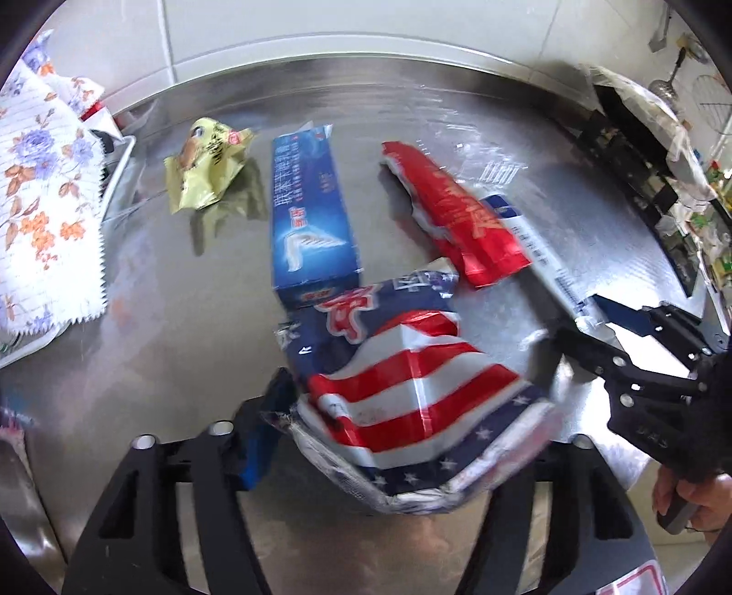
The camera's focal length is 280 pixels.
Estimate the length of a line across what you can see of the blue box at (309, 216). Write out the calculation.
True size ≈ 3.8 cm
Edge pixels: (271, 225), (344, 209)
Size in the image = √((344 − 271)² + (225 − 209)²) = 75 px
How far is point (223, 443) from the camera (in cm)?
6.8
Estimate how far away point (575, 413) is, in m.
0.127
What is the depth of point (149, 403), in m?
0.109
